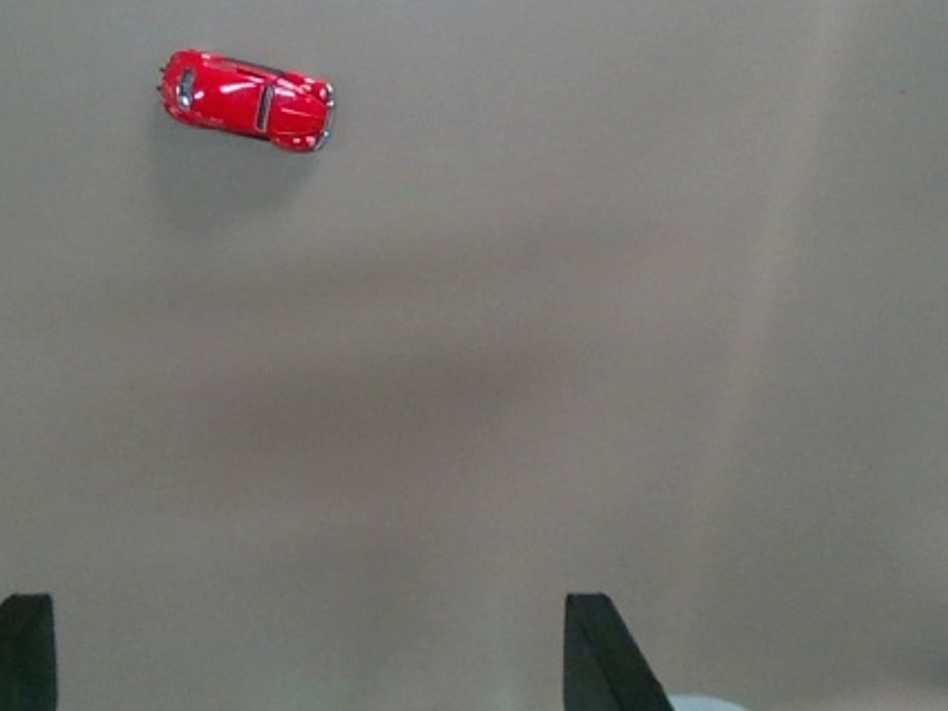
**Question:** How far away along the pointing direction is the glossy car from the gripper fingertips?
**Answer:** It's 38.4 centimetres.

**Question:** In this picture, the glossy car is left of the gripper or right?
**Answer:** Should be left.

